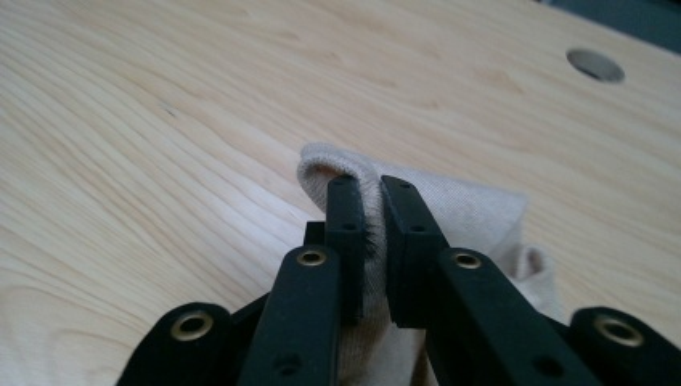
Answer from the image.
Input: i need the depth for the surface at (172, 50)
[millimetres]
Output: 236 mm
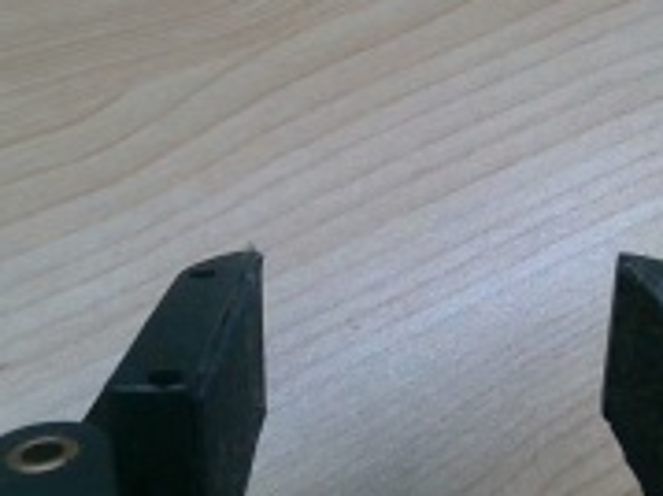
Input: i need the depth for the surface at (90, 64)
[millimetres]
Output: 183 mm
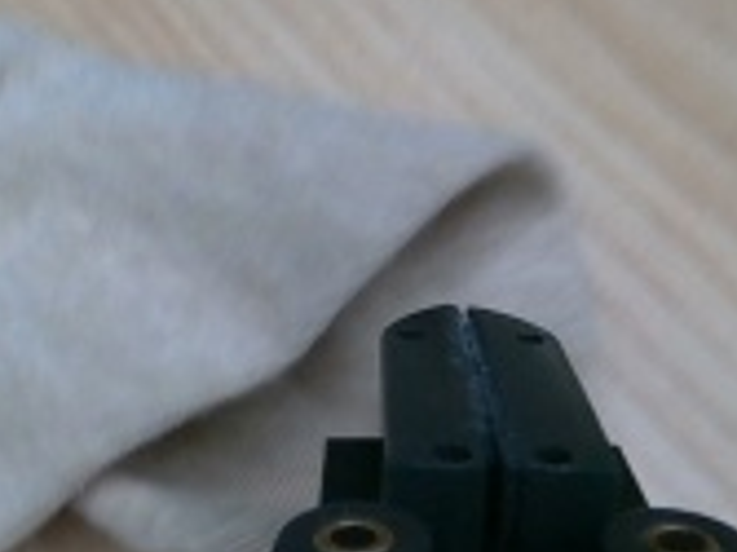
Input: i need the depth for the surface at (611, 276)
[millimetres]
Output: 137 mm
